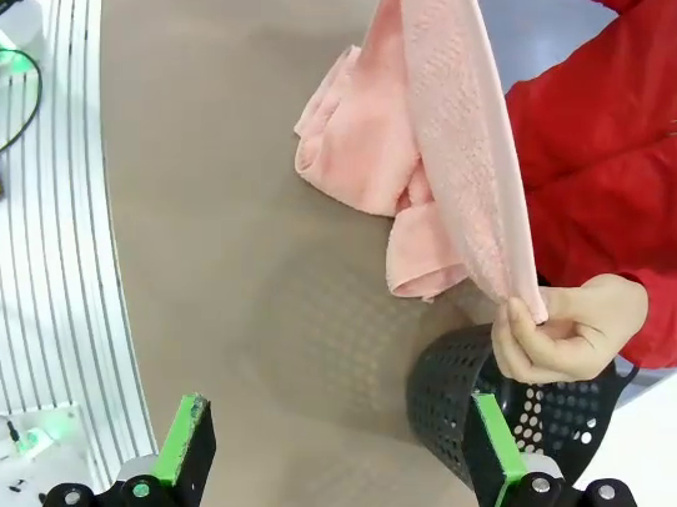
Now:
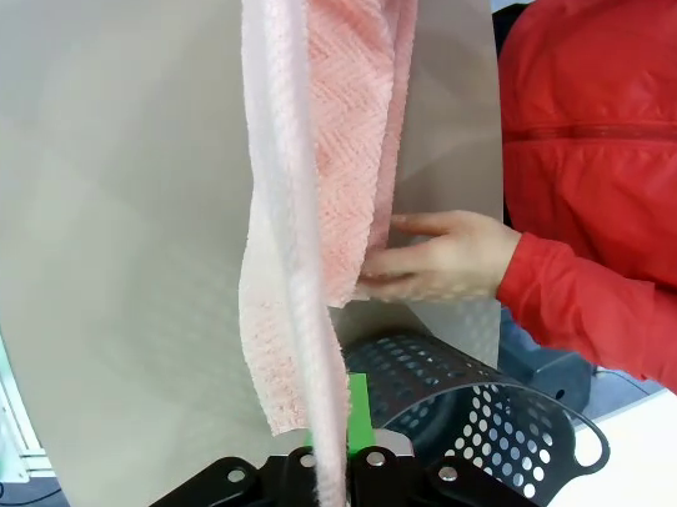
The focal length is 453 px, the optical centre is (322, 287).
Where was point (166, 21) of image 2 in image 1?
[283, 109]
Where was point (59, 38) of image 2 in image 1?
[198, 114]
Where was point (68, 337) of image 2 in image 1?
[204, 358]
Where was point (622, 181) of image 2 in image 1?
[604, 190]
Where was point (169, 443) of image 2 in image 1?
[291, 455]
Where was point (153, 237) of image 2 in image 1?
[282, 269]
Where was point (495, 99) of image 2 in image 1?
hidden
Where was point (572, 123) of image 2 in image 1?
[566, 166]
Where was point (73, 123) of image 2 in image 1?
[214, 179]
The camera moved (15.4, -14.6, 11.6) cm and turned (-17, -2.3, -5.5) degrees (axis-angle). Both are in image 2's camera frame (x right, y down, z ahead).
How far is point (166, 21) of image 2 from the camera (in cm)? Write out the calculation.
Match in image 1: (283, 109)
Lens distortion: too large to triangulate
Depth by eye ≈ 37.9 cm
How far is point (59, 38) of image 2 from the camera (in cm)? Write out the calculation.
Match in image 1: (198, 114)
Lens distortion: too large to triangulate
Depth by eye ≈ 35.7 cm
